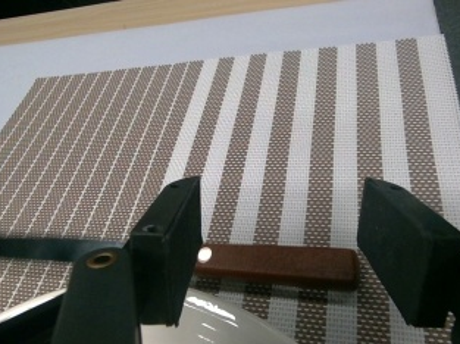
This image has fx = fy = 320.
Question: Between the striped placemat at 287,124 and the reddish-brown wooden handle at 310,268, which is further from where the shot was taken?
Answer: striped placemat

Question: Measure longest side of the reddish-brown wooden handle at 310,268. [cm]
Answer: 6

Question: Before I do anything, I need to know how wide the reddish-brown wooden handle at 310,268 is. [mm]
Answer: 15

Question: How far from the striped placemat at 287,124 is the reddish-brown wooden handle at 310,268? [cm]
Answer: 8

